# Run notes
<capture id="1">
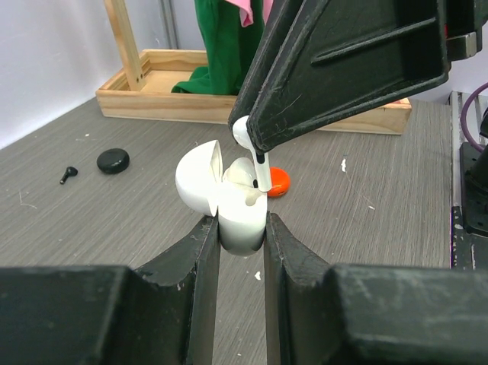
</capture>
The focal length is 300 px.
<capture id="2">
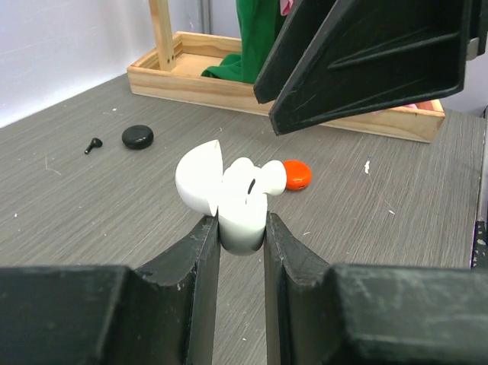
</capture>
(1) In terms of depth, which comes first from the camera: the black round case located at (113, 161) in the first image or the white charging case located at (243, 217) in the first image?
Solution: white charging case
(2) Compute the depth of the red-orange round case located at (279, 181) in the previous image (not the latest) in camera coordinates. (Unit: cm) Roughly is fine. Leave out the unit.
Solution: 41
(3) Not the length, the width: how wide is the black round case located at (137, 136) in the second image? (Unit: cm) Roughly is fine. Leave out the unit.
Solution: 5
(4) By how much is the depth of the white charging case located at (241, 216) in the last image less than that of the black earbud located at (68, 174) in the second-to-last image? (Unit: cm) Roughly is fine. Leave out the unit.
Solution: 34
